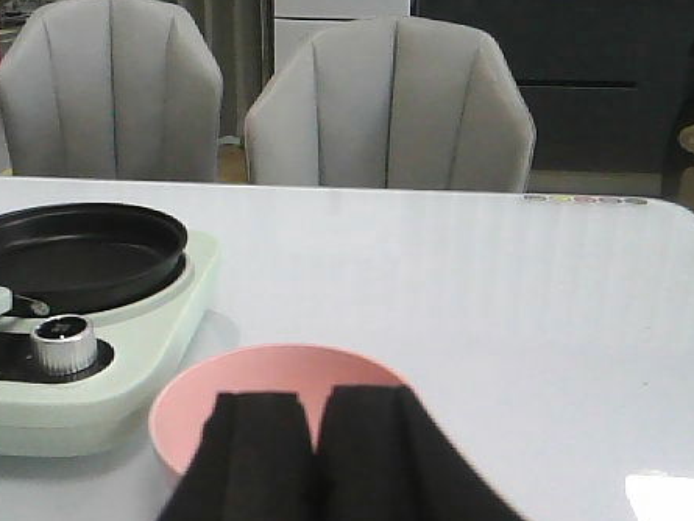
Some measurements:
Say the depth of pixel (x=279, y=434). 10.0 centimeters.
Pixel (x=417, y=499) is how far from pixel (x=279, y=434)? 2.0 centimeters.
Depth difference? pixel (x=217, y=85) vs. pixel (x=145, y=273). 120.9 centimeters.
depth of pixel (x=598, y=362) 55.4 centimeters.
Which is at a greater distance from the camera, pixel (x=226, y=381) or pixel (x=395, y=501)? Pixel (x=226, y=381).
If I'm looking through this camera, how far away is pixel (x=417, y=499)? 9.0 centimeters.
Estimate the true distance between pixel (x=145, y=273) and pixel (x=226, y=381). 10.3 centimeters.
